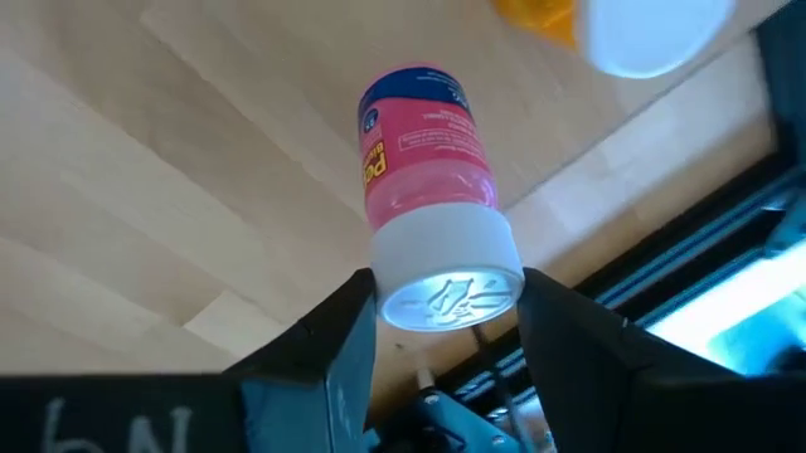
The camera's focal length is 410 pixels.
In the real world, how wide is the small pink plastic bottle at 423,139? ~0.033 m
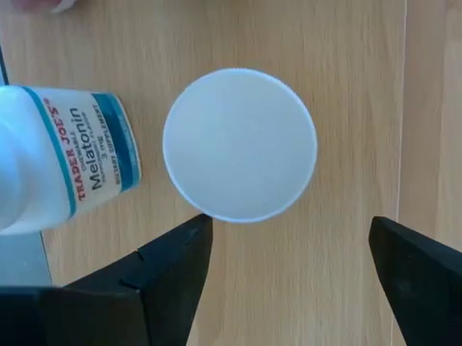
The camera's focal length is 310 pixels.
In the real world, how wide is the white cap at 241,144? ~0.048 m
